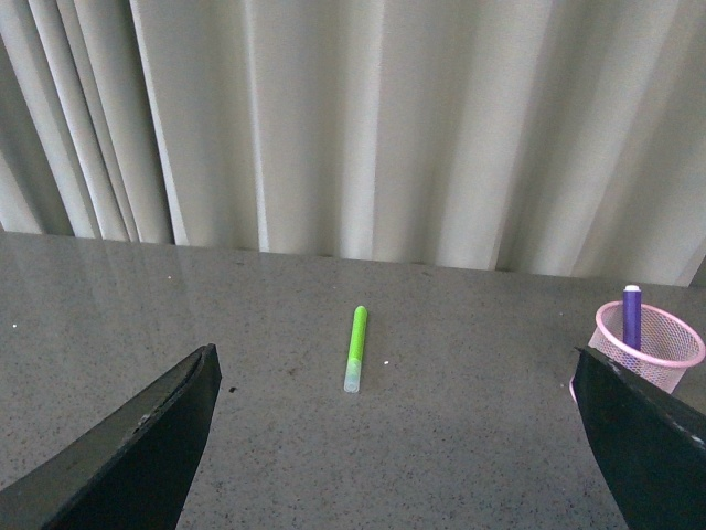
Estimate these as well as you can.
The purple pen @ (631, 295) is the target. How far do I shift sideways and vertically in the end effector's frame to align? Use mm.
266 mm to the right, 166 mm down.
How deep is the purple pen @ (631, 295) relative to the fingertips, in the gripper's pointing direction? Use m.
0.28 m.
